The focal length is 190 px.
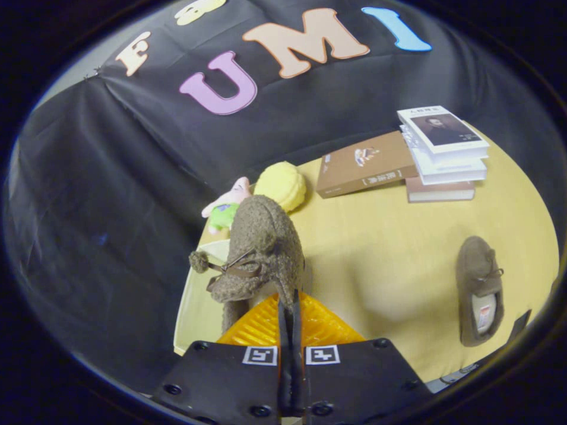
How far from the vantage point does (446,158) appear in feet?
0.942

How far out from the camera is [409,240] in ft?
1.085

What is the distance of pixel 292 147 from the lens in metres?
0.788

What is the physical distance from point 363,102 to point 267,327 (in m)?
0.770

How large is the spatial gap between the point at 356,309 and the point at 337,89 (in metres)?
0.750

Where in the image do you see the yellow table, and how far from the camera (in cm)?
(382, 247), 35.7 cm

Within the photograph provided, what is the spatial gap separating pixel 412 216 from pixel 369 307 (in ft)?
0.766

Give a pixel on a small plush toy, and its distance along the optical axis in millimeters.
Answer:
(225, 206), 568 millimeters

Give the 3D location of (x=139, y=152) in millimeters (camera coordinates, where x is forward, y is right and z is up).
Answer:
(689, -682, 329)

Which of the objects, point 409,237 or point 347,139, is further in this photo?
point 347,139

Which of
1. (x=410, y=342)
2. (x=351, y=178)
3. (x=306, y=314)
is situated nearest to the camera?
(x=306, y=314)

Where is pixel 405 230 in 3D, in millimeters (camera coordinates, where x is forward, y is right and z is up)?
(349, 253, -41)

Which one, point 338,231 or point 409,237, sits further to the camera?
point 338,231

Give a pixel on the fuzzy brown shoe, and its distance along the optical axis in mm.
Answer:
[262,250], 139 mm

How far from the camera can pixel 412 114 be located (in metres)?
0.408

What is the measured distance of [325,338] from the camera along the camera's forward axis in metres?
0.077

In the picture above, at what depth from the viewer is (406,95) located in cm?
47.3

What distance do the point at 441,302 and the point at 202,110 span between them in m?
1.026

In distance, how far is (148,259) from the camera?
0.639 m

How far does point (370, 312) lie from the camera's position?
288 millimetres

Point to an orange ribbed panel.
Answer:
[260, 325]
